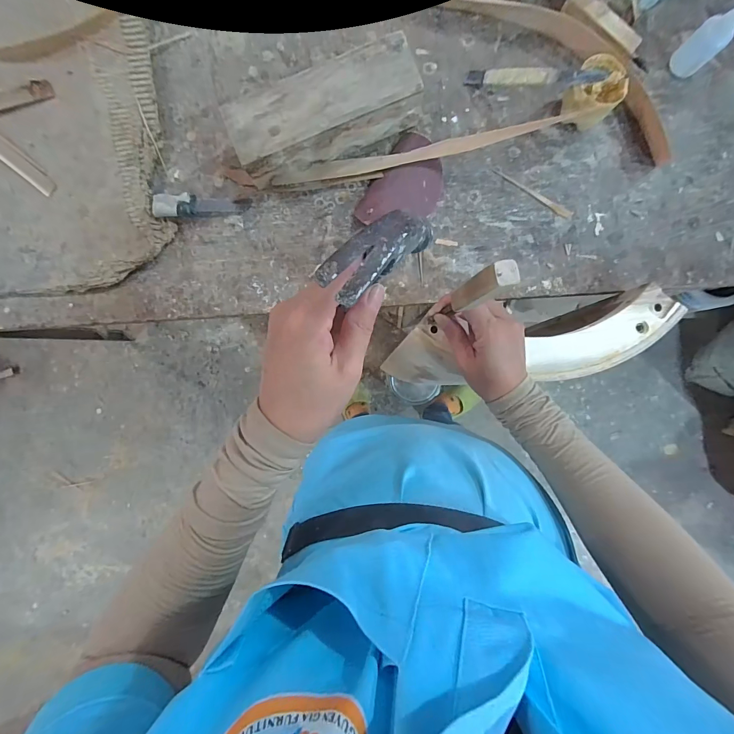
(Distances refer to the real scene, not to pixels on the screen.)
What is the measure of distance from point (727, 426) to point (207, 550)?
169.0cm

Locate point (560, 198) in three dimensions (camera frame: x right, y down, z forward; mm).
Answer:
(237, -206, 447)

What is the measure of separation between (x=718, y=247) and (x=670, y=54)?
235 millimetres

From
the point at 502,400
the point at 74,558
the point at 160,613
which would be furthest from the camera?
the point at 74,558

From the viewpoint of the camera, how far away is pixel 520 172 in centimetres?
44.5

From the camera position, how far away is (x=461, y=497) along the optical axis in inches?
11.82

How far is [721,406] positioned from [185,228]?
166.8 cm

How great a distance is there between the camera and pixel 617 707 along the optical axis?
15.5cm

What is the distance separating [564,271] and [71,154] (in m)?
0.613

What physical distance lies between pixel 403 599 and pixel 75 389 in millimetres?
1547

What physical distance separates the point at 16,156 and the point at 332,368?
1.721ft

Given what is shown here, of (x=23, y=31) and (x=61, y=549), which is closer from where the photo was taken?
(x=23, y=31)

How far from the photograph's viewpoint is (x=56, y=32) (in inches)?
17.08

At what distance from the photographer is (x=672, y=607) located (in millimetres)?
261

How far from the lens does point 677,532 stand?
0.280 metres

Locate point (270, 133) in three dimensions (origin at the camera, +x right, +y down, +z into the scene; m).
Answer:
(-0.101, -0.245, 0.382)

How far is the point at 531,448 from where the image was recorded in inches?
13.76

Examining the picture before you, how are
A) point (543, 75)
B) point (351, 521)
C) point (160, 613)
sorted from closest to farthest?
point (160, 613)
point (351, 521)
point (543, 75)

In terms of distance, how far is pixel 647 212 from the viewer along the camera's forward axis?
1.454 ft

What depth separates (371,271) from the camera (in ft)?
0.598

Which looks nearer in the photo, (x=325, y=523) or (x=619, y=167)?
(x=325, y=523)

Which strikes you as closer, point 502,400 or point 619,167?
point 502,400

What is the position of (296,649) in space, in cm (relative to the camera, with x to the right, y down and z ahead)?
(-3.3, 13.4, 17.3)
